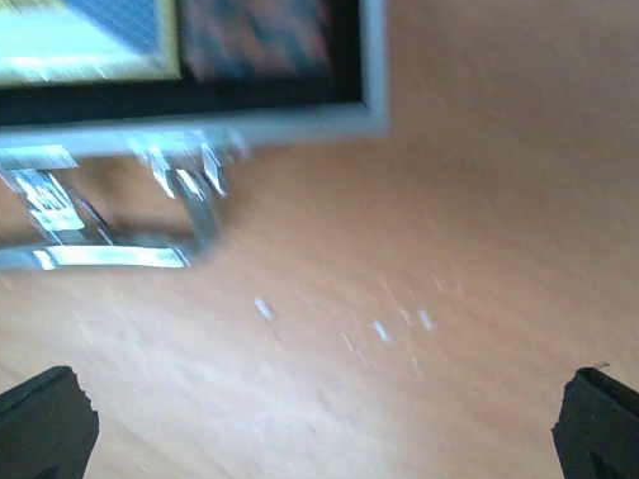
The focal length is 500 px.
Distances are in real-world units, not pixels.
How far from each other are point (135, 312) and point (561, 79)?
0.16m

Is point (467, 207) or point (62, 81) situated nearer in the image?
point (62, 81)

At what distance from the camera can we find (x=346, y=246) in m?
0.17

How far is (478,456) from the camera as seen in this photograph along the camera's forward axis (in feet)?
0.59

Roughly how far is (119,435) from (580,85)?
201 millimetres

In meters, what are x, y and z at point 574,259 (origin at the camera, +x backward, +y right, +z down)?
(-0.166, 0.085, 0.006)

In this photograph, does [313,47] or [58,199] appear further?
[58,199]

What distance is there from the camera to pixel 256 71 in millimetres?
121

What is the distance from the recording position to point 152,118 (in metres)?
0.13

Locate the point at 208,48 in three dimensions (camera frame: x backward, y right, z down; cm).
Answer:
(-12.2, -2.8, -4.8)

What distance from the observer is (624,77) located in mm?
156

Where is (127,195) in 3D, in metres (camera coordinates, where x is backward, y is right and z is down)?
(-0.170, -0.066, -0.015)

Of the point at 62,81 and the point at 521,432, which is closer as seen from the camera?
the point at 62,81

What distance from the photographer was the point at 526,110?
15.9 centimetres

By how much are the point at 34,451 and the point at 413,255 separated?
122 mm

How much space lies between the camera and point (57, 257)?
170mm

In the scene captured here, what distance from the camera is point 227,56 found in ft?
0.39

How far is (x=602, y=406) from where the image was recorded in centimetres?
7.9

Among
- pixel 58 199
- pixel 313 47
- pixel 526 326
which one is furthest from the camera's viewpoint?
pixel 526 326

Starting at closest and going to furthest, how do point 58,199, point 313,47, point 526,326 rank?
point 313,47
point 58,199
point 526,326

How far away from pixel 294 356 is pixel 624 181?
125 mm

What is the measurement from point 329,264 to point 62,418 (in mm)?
100

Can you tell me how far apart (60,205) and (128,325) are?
0.163ft
